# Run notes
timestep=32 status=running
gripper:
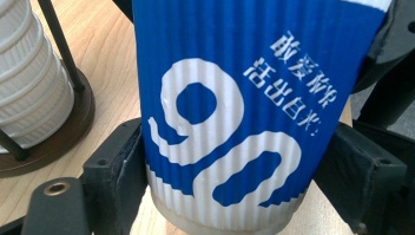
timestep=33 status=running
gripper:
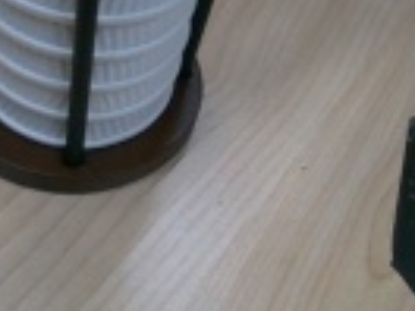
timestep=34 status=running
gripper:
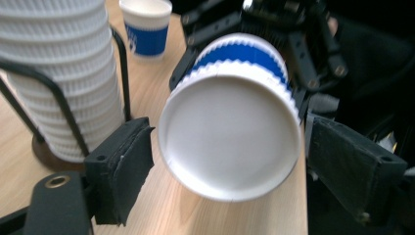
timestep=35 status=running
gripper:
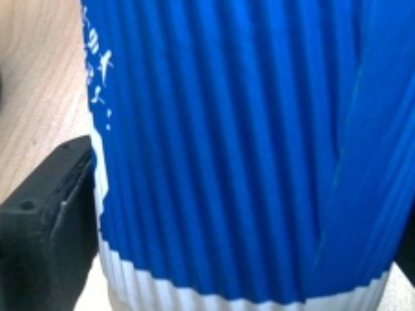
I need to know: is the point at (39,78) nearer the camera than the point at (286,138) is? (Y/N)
N
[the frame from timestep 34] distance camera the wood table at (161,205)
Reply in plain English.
I'd estimate 21.8 centimetres.
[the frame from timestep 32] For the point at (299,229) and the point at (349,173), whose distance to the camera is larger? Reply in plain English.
The point at (299,229) is farther.
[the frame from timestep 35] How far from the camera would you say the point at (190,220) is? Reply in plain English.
About 5.8 centimetres from the camera.
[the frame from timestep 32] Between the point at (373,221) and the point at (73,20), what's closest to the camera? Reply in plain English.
The point at (373,221).
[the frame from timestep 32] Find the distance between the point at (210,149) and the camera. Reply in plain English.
The depth is 6.1 centimetres.
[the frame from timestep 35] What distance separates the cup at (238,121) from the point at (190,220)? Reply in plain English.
roughly 1.7 centimetres
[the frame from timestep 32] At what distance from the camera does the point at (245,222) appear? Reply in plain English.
Estimated at 7.1 centimetres.
